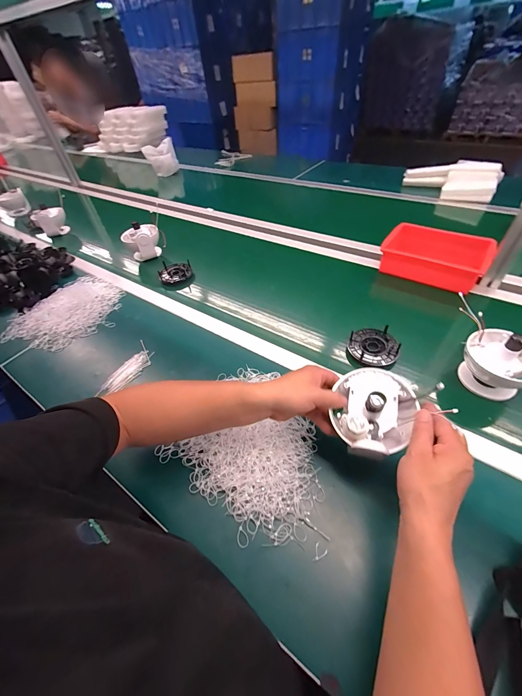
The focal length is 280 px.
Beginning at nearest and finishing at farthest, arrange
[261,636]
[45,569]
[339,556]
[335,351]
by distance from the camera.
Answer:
1. [45,569]
2. [261,636]
3. [339,556]
4. [335,351]

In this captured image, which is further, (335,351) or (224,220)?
(224,220)

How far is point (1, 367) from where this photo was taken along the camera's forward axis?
0.664m

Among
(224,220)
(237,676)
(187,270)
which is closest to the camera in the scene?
(237,676)

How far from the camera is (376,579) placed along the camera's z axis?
0.352 meters

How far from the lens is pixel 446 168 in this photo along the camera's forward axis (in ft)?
3.552

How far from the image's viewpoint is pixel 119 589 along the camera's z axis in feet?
0.745

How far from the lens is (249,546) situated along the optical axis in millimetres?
385

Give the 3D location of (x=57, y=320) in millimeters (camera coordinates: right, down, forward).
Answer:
(-525, -70, 723)

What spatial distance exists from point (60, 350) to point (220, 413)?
0.527 m

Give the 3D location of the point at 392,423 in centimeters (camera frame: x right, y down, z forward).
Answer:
(17.6, 10.1, 37.7)

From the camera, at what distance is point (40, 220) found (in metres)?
1.056

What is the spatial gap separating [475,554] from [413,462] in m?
0.181

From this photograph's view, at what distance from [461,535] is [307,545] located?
0.206 m

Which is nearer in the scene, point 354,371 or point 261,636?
point 261,636

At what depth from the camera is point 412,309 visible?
2.651 ft

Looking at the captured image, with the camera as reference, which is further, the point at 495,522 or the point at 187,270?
the point at 187,270

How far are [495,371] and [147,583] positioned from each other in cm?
56.0

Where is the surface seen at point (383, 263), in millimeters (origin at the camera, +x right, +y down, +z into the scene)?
(331, -229, 762)

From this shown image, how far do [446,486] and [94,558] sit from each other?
12.94 inches

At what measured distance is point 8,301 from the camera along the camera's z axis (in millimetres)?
798

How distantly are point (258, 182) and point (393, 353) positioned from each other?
1.261 meters

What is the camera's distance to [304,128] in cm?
234.5
